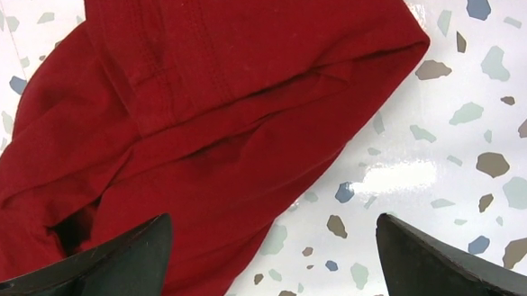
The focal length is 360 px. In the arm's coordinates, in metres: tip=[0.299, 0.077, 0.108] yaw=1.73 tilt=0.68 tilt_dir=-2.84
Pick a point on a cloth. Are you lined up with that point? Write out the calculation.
Cloth: at (224, 76)
Where the gripper would land, going straight down: (287, 187)
Error right in the picture: about -0.034 m
Error up in the picture: about 0.065 m
Picture right, in the arm's axes = (cos(yaw), sin(yaw)) = (cos(1.73), sin(1.73)) = (-0.159, 0.987)
Picture up, in the arm's axes = (-sin(yaw), cos(yaw)) = (-0.987, -0.159)
Move = error right * picture right + error up * picture up = -0.034 * (-0.159, 0.987) + 0.065 * (-0.987, -0.159) = (-0.059, -0.044) m
Target = tip + move = (0.299, 0.077) + (-0.059, -0.044) = (0.240, 0.033) m
Length of the move = sqrt((-0.059)^2 + (-0.044)^2) = 0.074 m
Lined up (within 0.02 m)? 0.074 >= 0.02, so no
